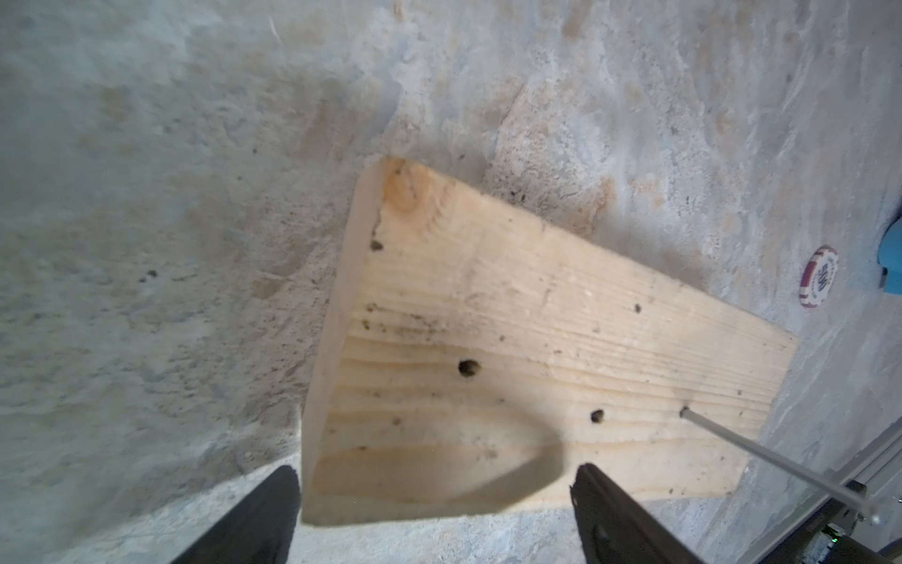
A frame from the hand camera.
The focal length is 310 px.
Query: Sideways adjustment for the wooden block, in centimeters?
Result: 1.4 cm to the right
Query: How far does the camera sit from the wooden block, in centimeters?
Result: 7.7 cm
